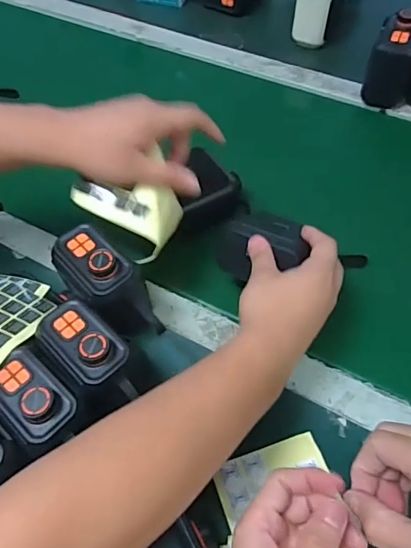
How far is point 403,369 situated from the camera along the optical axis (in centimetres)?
70.5

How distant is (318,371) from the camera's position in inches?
17.88

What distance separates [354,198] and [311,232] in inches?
13.89

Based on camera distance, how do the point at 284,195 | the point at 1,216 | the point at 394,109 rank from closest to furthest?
the point at 1,216 < the point at 394,109 < the point at 284,195

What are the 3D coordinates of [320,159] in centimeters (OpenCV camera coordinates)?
(18.9, -18.6, 78.1)

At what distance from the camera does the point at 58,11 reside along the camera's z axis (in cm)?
84.2

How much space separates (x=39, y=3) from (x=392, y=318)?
0.809 m

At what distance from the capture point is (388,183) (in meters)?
0.721

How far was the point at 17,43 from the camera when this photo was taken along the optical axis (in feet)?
3.618

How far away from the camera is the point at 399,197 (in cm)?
71.3

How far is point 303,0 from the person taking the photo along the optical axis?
70.6 centimetres

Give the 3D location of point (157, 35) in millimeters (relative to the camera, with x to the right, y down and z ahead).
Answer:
(-81, -399, 792)

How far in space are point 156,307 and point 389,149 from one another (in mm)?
452

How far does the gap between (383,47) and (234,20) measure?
1.023ft

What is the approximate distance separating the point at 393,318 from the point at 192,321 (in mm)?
377

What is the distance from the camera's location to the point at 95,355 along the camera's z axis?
357 mm

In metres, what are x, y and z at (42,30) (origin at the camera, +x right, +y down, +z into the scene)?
(-0.375, -0.561, 1.081)

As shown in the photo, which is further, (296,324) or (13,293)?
(13,293)

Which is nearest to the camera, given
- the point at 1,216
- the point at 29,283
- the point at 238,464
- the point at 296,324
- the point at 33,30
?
the point at 296,324

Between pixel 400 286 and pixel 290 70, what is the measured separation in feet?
1.198

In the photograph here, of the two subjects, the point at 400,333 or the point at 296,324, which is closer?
the point at 296,324

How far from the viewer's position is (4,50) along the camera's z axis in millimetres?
1112

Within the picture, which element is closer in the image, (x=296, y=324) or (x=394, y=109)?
(x=296, y=324)
